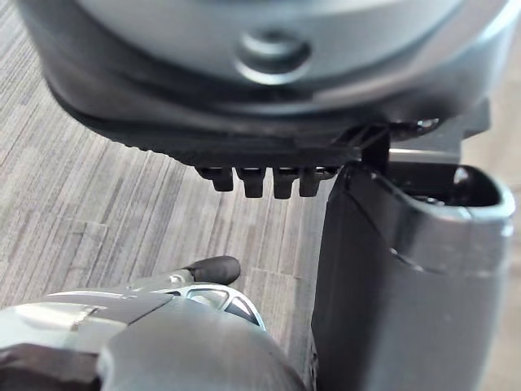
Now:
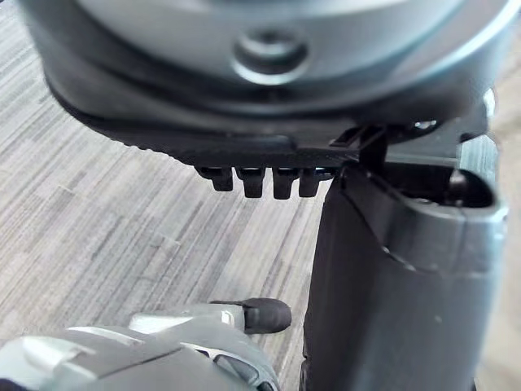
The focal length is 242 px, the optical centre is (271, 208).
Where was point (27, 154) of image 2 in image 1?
out of view
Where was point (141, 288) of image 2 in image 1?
[74, 279]
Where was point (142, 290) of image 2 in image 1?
[77, 280]
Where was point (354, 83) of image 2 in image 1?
moved
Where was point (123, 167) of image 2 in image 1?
[18, 156]
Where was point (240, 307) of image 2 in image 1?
[187, 270]
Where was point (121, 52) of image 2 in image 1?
on the gripper
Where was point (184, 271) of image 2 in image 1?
[119, 252]
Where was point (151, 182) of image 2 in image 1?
[55, 166]
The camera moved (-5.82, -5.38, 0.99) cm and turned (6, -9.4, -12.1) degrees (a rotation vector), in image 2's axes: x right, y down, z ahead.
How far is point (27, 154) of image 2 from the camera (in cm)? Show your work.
In image 1: out of view, so can't triangulate
Estimated depth ≈ 56.8 cm
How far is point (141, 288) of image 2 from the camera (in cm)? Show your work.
In image 1: (74, 279)
Lens distortion: small
Corrected for the turn = (74, 279) rotated by (-6, 9.4, 12.1) degrees = (117, 262)
Shift in y = 262 - 288 = -26 px
Pixels from centre = 262 - 208 = 54 px
Depth = (focal length * move down - pixels from centre * move ahead) / shift = (242 * (-5.38) - 54 * 0.99) / (-26) = (-1301.96 - 53.46) / (-26) = -1355.42 / (-26) = 52.1 cm
